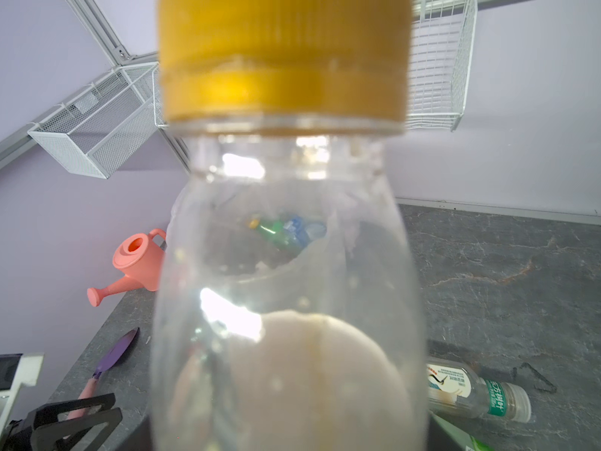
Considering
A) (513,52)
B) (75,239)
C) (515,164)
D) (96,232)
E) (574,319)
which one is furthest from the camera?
(96,232)

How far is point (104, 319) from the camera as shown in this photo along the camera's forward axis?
2.225 ft

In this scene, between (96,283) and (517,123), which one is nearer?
(517,123)

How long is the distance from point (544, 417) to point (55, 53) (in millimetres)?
1067

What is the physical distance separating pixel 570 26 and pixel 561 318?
400 mm

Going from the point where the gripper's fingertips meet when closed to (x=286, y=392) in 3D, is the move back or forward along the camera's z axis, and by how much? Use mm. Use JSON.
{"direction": "back", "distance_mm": 36}

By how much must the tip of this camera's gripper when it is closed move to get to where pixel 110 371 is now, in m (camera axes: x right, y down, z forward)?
(-0.426, 0.260, 0.465)

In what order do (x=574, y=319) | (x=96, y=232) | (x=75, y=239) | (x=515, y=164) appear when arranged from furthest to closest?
(x=96, y=232) > (x=75, y=239) > (x=515, y=164) > (x=574, y=319)

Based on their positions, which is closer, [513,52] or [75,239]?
[513,52]

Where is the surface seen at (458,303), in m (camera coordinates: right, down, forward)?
(0.285, 0.131, 0.479)

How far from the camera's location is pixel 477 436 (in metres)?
0.37

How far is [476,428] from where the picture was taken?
0.38 meters

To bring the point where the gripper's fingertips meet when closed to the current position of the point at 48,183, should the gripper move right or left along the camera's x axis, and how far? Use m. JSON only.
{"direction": "left", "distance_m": 0.559}

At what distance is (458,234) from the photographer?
1.819 feet

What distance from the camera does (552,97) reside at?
41.4cm

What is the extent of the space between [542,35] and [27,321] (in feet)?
3.46

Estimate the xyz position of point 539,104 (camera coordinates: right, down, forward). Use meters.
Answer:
(0.388, -0.185, 0.426)

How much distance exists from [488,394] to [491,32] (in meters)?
0.48

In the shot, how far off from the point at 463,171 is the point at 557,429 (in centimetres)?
41.0

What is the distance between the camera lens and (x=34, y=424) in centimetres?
28.4

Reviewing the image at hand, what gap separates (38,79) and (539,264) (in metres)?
1.05

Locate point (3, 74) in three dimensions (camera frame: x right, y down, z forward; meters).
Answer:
(-0.579, -0.274, 0.454)

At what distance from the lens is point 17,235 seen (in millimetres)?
501

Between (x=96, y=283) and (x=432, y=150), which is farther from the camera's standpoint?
(x=96, y=283)

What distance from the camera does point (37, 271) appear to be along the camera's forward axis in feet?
1.76

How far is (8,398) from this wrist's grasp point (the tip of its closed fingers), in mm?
370

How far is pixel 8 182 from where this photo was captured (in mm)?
477
